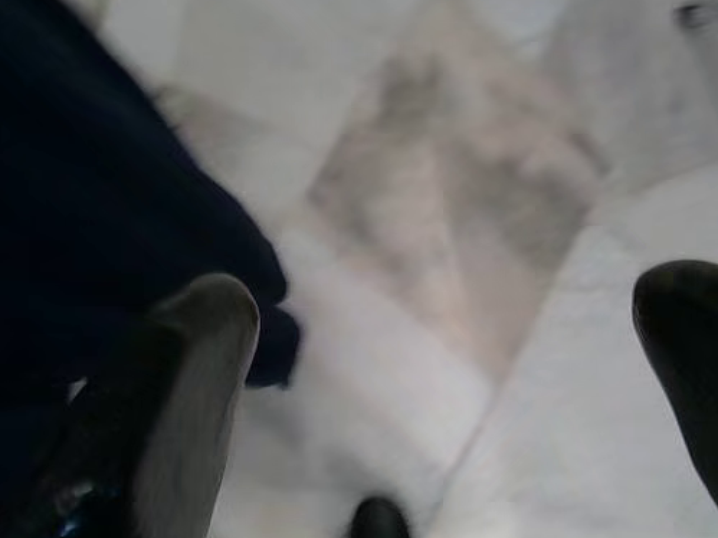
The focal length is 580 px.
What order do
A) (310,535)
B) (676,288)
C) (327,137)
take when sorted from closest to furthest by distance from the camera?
(676,288) → (310,535) → (327,137)

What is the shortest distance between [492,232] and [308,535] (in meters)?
0.400

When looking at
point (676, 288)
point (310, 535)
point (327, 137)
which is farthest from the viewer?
point (327, 137)

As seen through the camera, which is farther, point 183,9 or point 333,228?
point 183,9

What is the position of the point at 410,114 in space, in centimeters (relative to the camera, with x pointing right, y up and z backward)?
(6.6, 19.8, -75.8)

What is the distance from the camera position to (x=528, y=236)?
2.260 feet

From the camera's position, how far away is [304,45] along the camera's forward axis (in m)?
0.824

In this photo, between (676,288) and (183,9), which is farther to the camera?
(183,9)

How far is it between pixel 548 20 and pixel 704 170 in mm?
290

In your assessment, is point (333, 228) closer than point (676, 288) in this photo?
No

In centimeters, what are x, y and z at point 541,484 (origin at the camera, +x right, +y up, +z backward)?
(19.8, -23.3, -62.6)

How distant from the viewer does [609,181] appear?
732mm

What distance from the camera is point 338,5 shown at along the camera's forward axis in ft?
2.744

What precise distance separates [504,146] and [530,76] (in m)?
0.123

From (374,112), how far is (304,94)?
10.5cm

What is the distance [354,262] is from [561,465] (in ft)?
1.053

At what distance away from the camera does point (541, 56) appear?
0.800 meters

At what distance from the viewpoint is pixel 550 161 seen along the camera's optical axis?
731mm

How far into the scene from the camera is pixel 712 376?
0.080 meters

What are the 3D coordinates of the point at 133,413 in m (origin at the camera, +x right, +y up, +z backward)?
(-0.024, -0.015, -0.060)

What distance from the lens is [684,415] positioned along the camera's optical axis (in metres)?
0.089

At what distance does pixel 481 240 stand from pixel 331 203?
185mm

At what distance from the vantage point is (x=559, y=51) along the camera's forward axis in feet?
2.643
